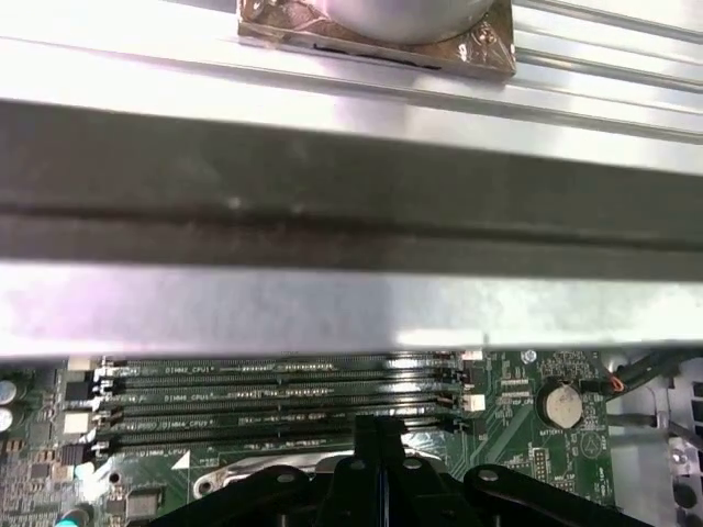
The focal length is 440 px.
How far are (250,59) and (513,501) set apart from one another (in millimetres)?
220

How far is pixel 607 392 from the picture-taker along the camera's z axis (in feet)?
0.657

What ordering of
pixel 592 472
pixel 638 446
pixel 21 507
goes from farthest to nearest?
pixel 638 446, pixel 592 472, pixel 21 507

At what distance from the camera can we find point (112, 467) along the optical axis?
15.8 centimetres

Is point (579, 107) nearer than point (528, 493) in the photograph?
No

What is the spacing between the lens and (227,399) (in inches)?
6.72

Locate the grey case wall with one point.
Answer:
(352, 220)

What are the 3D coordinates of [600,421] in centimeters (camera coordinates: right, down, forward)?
(12.5, 7.6, 21.4)

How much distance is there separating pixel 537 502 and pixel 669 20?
355mm

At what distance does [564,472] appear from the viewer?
205 mm

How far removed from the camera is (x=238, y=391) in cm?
17.2

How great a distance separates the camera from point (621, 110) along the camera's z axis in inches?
11.03

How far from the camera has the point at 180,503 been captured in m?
0.162

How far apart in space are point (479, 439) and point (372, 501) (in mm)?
120

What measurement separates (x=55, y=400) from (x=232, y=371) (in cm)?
6.3

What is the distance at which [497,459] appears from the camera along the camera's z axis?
0.197 m

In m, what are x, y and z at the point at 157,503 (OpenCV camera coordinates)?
(-0.070, 0.086, 0.158)

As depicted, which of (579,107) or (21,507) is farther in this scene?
(579,107)
